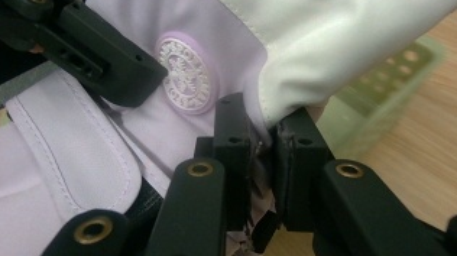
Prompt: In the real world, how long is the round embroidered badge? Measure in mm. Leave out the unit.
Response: 26

